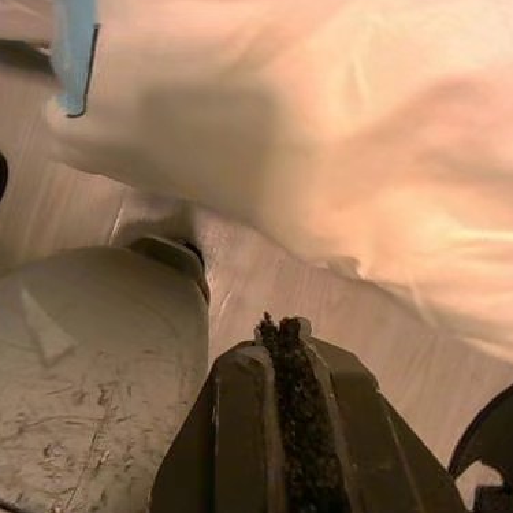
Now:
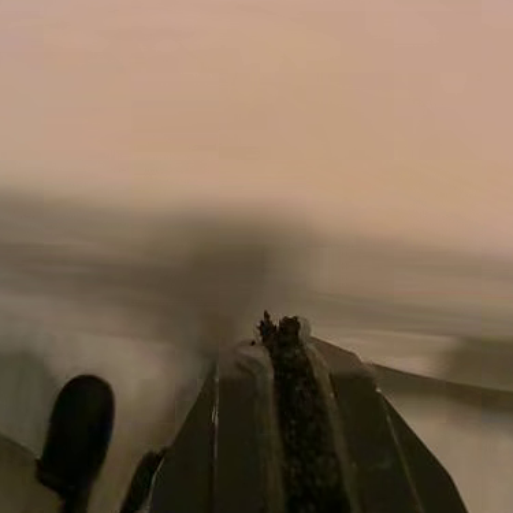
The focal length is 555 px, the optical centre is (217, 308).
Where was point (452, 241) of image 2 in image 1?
out of view
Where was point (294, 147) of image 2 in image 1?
out of view
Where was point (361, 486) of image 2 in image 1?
on the gripper
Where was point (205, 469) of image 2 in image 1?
on the gripper
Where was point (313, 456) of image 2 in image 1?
on the gripper
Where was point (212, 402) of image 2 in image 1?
on the gripper
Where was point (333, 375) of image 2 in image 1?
on the gripper
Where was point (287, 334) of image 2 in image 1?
on the gripper
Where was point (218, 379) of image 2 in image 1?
on the gripper
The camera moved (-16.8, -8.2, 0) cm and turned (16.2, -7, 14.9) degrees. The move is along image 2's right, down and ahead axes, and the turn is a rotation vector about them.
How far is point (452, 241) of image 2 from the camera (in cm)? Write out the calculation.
Match in image 1: out of view, so can't triangulate
Depth by eye: about 19.6 cm
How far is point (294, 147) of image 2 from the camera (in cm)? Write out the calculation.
Match in image 1: out of view, so can't triangulate
Depth by eye: about 19.8 cm
